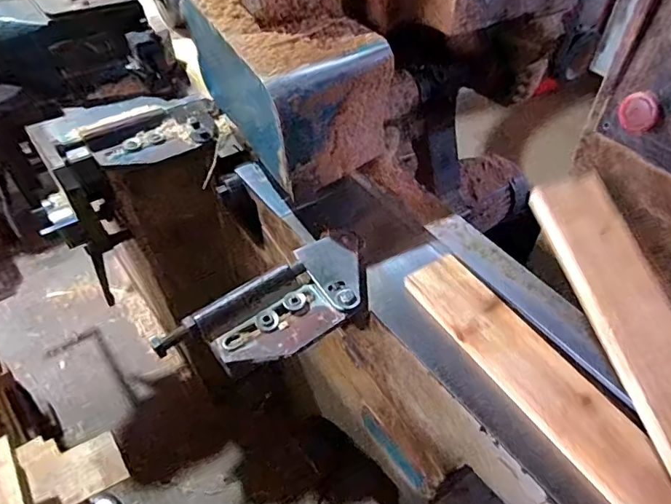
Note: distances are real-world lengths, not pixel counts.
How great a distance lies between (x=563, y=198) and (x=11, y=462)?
2.590 ft

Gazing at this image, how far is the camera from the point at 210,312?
0.576 metres

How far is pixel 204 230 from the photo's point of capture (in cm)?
101.1

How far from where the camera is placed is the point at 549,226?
1.650ft

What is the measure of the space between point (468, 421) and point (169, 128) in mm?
670

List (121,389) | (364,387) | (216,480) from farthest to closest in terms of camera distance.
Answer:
(121,389) → (216,480) → (364,387)

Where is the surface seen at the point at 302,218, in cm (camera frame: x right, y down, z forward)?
(-4.6, -4.8, 74.1)

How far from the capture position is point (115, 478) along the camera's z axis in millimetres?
793

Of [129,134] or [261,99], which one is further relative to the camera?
[129,134]

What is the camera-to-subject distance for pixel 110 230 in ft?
2.957

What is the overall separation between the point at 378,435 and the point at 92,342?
46.51 inches

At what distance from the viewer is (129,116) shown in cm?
89.2

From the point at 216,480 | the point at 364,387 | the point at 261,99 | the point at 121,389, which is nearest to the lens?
the point at 261,99

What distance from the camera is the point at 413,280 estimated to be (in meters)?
0.625

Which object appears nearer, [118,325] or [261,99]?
[261,99]

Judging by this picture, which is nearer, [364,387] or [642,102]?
[642,102]

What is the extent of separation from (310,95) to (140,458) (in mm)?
1121

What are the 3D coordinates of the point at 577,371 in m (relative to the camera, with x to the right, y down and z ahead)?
(0.283, 0.139, 0.526)

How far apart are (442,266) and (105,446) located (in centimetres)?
62.8

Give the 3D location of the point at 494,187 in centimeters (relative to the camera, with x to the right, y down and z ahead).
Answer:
(42.9, -17.2, 126.6)

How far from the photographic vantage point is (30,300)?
1.790 meters

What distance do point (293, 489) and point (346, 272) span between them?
90.5 centimetres

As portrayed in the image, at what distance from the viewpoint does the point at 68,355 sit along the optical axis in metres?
1.602
